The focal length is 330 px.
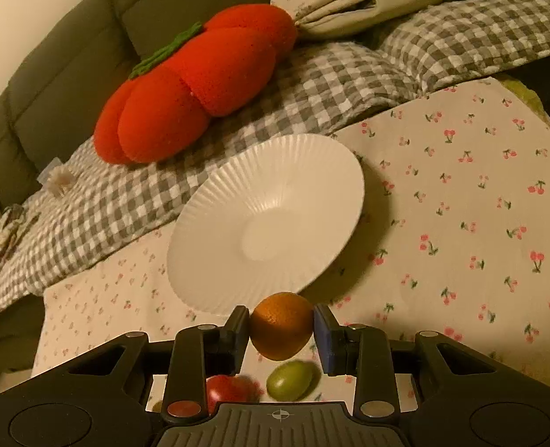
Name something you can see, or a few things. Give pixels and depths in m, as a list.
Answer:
- green fruit (290,379): 0.211 m
- white plate (237,193): 0.375 m
- worktop (480,215): 0.231 m
- orange (281,325): 0.130 m

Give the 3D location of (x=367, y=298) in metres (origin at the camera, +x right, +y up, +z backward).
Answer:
(0.071, -0.058, -0.242)

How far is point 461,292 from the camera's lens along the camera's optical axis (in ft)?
0.67

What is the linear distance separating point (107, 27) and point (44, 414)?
103.8 cm

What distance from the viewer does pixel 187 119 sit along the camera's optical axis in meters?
0.38

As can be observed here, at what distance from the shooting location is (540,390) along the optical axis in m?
0.05

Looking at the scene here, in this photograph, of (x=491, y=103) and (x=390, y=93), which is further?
(x=390, y=93)

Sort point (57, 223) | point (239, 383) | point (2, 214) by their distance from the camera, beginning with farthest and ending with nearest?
point (2, 214) > point (57, 223) > point (239, 383)

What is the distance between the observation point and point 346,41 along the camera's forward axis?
48.4 cm

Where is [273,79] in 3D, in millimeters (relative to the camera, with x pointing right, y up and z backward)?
(-3, 207, -443)

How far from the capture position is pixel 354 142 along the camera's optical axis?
1.120ft

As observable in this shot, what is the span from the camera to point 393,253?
25.4 centimetres

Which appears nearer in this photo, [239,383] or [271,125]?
[239,383]

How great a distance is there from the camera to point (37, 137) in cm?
90.8

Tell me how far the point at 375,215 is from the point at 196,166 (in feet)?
0.81

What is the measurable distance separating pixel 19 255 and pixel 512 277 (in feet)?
2.93

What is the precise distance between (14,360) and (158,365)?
1.37 meters

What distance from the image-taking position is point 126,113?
0.40 meters
